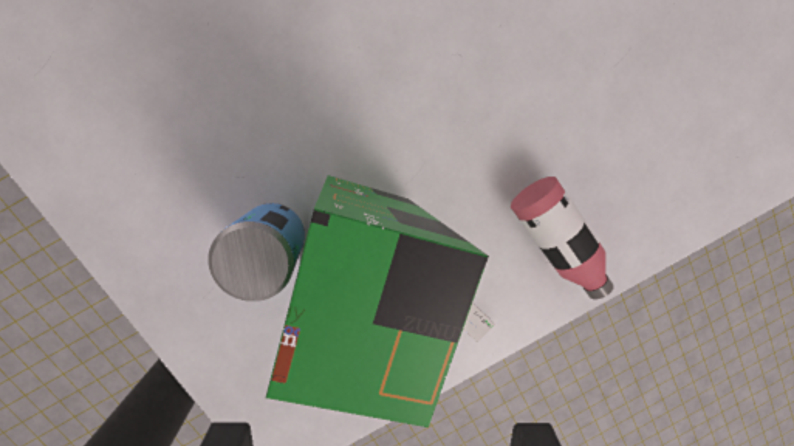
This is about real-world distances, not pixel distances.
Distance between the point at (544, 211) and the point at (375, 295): 10.8 in
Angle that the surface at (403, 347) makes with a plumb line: 90°
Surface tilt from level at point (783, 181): 0°
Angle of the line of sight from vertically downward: 13°
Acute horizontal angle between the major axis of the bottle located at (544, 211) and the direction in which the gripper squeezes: 50°
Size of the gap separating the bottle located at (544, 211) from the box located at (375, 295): 4.3 in
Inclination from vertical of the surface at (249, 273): 90°
